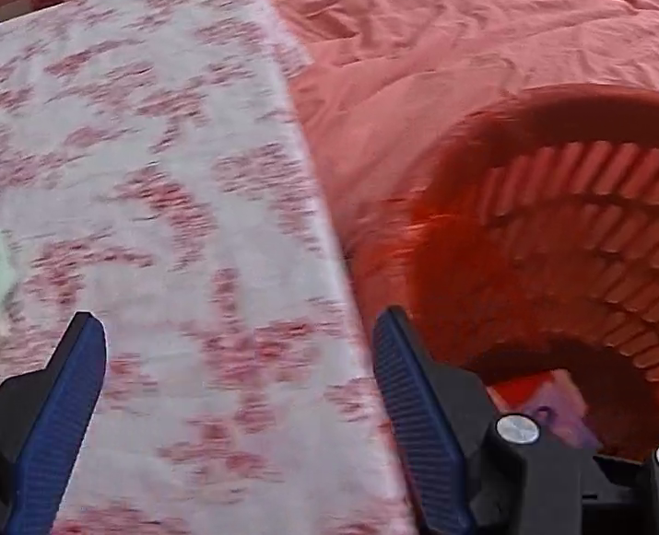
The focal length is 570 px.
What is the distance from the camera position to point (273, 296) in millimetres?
222

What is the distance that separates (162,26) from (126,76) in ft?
0.224

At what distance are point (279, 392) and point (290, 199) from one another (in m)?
0.094

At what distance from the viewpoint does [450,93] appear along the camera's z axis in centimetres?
68.8

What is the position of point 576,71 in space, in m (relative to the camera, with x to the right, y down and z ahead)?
(0.348, -0.252, 0.696)

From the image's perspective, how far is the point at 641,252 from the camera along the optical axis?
0.358 meters

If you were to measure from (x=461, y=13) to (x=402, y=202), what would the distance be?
72.6cm

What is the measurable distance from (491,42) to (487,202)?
0.554 m

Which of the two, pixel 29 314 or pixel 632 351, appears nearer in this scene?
pixel 29 314

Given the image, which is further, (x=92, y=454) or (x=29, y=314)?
(x=29, y=314)

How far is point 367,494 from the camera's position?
0.172 metres

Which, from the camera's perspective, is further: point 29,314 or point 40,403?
point 29,314

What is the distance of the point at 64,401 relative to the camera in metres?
0.089

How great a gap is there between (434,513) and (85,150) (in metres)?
0.276

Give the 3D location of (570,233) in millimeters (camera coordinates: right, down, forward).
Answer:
(165, -18, 362)

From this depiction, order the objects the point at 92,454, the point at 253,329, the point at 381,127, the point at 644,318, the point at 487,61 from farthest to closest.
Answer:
the point at 487,61 → the point at 381,127 → the point at 644,318 → the point at 253,329 → the point at 92,454

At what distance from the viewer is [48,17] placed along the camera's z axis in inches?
16.27

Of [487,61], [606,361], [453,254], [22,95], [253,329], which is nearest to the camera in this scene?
[253,329]

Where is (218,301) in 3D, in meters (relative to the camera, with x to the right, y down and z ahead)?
(-0.043, 0.014, 0.222)

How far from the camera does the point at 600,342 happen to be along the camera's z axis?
1.410 feet

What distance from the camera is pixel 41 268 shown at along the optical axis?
0.779 feet

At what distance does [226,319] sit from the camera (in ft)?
0.710
